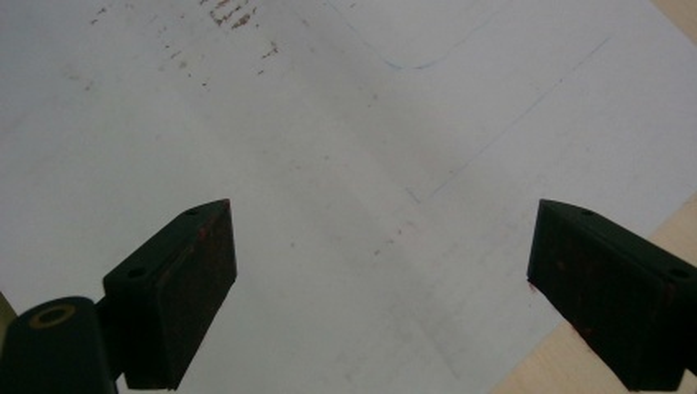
depth from camera for the stained white sheet at (329,164)
Use centimeters. Round it. Digits only.

28

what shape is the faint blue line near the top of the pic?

a shallow U-shaped curve

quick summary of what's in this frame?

Two dark gripper fingers are open over a smudged white sheet with brown marks and faint blue lines, with light wood-look surface showing at the right corners.

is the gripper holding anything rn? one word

No

